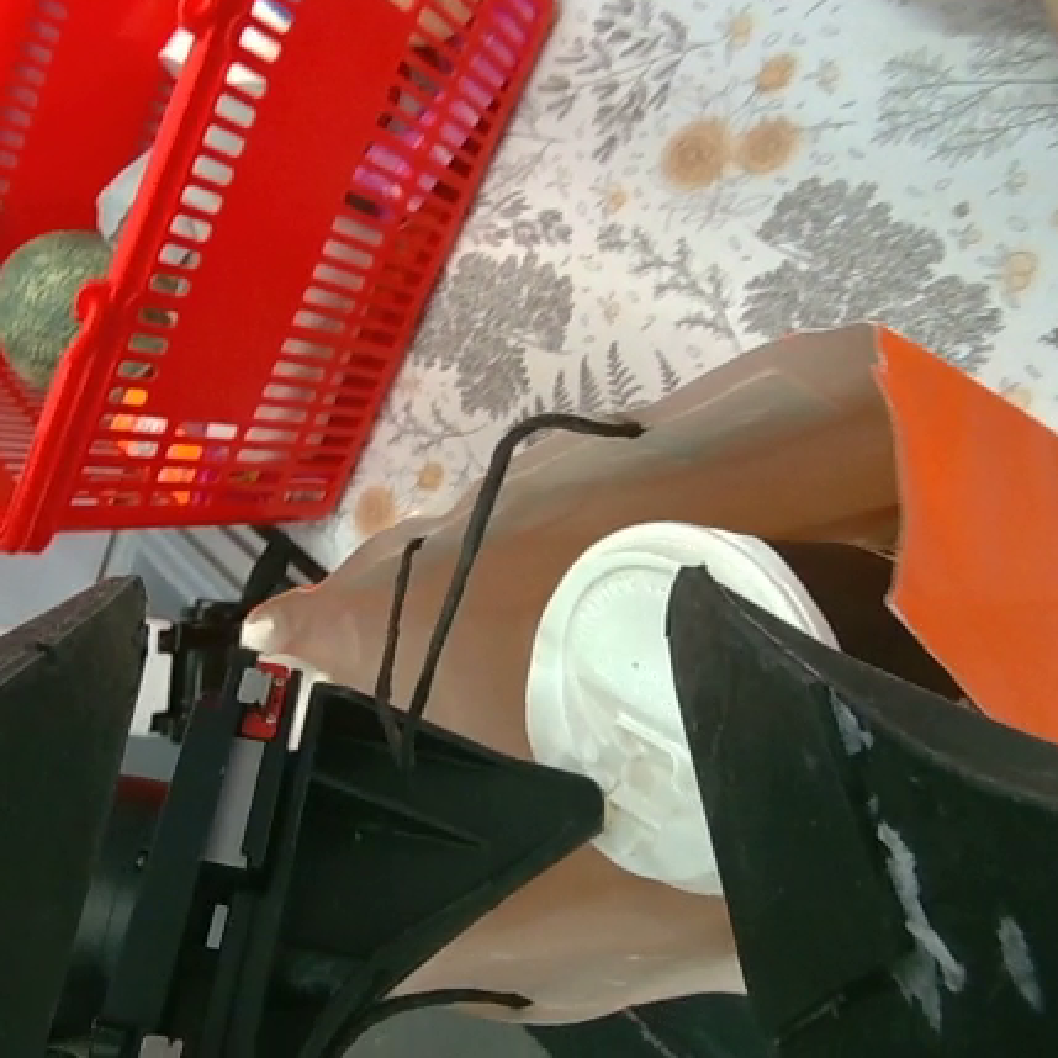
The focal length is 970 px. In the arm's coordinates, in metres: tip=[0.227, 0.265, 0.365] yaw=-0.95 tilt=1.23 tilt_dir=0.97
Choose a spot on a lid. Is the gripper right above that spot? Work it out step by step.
Lid: pixel (602, 718)
Going straight down, the gripper lands at: (1007, 655)
Error right in the image: about -0.036 m
Error up in the image: about -0.021 m
Image right, in the arm's axes = (cos(yaw), sin(yaw)) = (cos(-0.95), sin(-0.95)) = (0.582, -0.813)
Image up, in the arm's axes = (-sin(yaw), cos(yaw)) = (0.813, 0.582)
Move = error right * image right + error up * image up = -0.036 * (0.582, -0.813) + (-0.021) * (0.813, 0.582) = (-0.038, 0.017) m
Target = tip + move = (0.227, 0.265) + (-0.038, 0.017) = (0.189, 0.282) m
Distance to move = sqrt((-0.038)^2 + 0.017^2) = 0.042 m
Lined up (within 0.02 m)? 0.042 >= 0.02, so no
